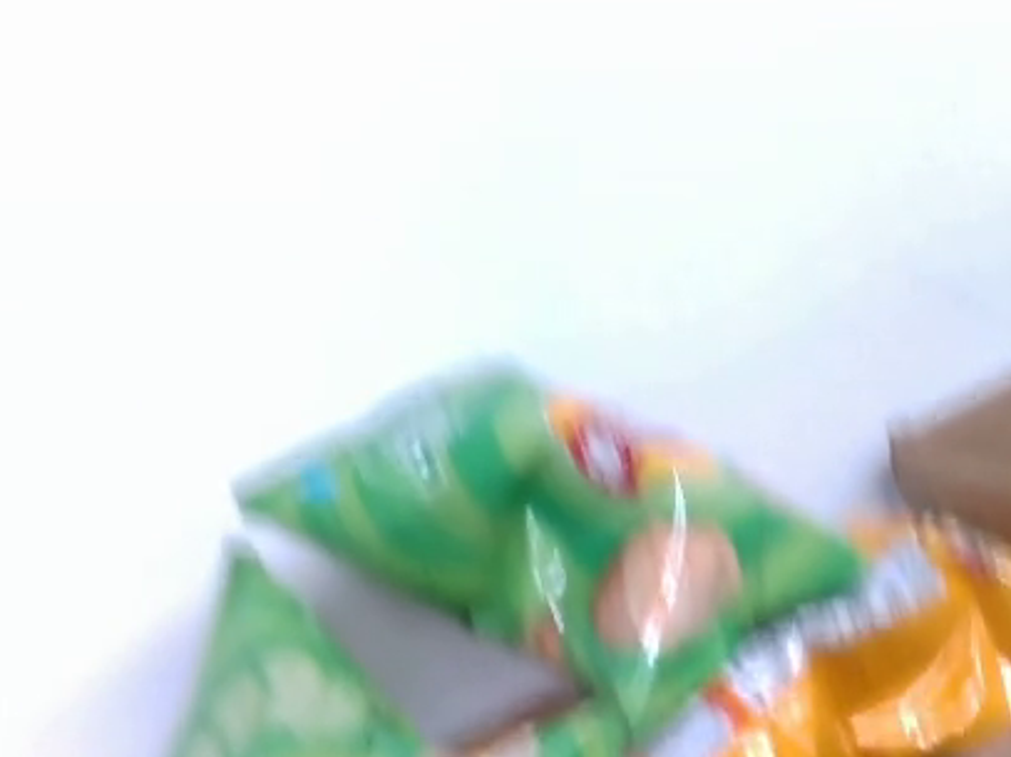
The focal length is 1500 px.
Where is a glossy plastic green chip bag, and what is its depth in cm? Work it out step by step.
Pixel: (592, 542)
Edge pixels: (491, 631), (612, 420)
Span in the image = sqrt((612 - 491)**2 + (631 - 420)**2) = 243 px
Actual span ~ 8.8 cm
Distance from the camera = focal length * actual span / span in the image = 1500 * 8.8 / 243 = 54.3 cm
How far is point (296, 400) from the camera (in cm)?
58.8
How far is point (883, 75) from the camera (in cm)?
68.3
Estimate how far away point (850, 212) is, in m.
0.684
